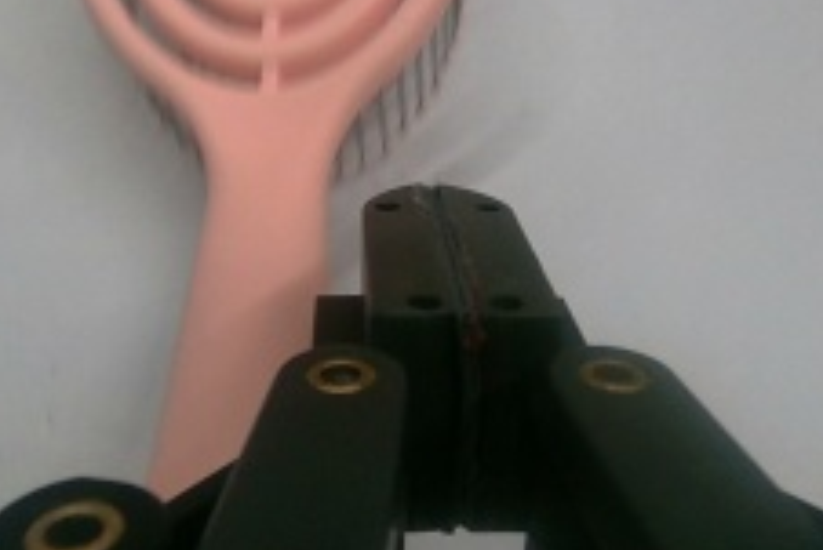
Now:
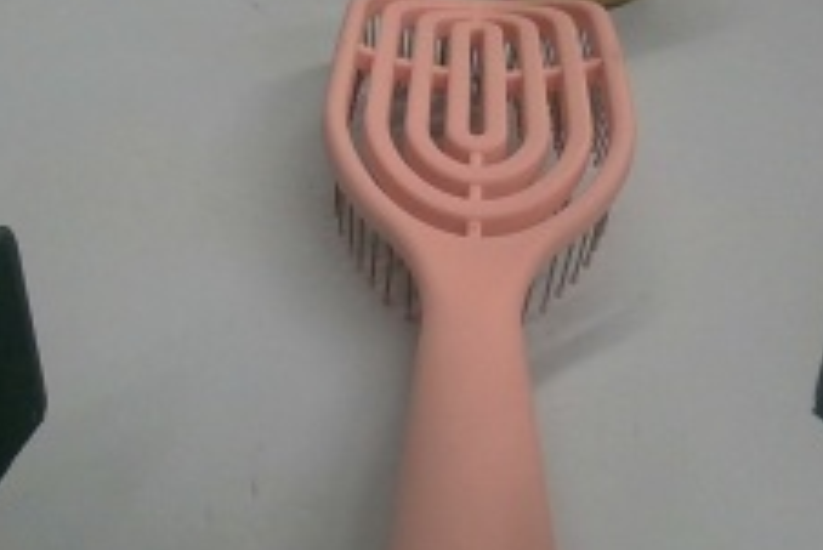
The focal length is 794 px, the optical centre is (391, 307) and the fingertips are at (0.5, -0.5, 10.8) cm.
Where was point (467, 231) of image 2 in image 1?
[262, 78]
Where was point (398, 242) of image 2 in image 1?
[177, 108]
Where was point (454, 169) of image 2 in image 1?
out of view
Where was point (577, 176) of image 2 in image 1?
out of view
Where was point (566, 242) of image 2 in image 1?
[387, 75]
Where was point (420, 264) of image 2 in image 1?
[203, 134]
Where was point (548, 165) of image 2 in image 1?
out of view
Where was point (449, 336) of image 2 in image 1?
[232, 229]
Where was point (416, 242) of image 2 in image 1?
[196, 107]
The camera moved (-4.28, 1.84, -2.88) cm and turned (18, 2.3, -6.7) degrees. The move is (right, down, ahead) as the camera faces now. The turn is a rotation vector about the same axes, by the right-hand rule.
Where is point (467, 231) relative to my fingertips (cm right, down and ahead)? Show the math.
Match in image 1: (262, 78)
Lens distortion: small
Without the rotation = (262, 78) rotated by (-18, -2.3, 6.7) degrees = (247, 318)
Disparity in x = 247 − 467 = -220 px
Pixels from centre = 247 − 391 = -144 px
Depth = (focal length × move right − pixels from centre × move ahead) ÷ disparity = (794 × (-4.28) − (-144) × (-2.88)) ÷ (-220) = (-3398.32 − 414.72) ÷ (-220) = -3813.04 ÷ (-220) = 17.3 cm
Right of the camera = (x − centre x) × depth ÷ focal length = (467 − 391) × 17.3 ÷ 794 = 1.7 cm
Down from the camera = (y − centre y) × depth ÷ focal length = (231 − 307) × 17.3 ÷ 794 = -1.7 cm
From the fingertips = (right, down, depth) − fingertips = (1.7, -1.7, 17.3) − (0.5, -0.5, 10.8) = (1.2, -1.2, 6.5) cm
Would the fingertips close on that exact spot? no
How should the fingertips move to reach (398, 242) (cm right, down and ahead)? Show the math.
Match in image 1: (177, 108)
Lens distortion: small
Without the rotation = (177, 108) rotated by (-18, -2.3, 6.7) degrees = (160, 335)
Disparity in x = 160 − 398 = -238 px
Pixels from centre = 160 − 391 = -231 px
Depth = (focal length × move right − pixels from centre × move ahead) ÷ disparity = (794 × (-4.28) − (-231) × (-2.88)) ÷ (-238) = (-3398.32 − 665.28) ÷ (-238) = -4063.6 ÷ (-238) = 17.1 cm
Right of the camera = (x − centre x) × depth ÷ focal length = (398 − 391) × 17.1 ÷ 794 = 0.2 cm
Down from the camera = (y − centre y) × depth ÷ focal length = (242 − 307) × 17.1 ÷ 794 = -1.4 cm
From the fingertips = (right, down, depth) − fingertips = (0.2, -1.4, 17.1) − (0.5, -0.5, 10.8) = (-0.3, -0.9, 6.3) cm
Would the fingertips close on that exact spot? no
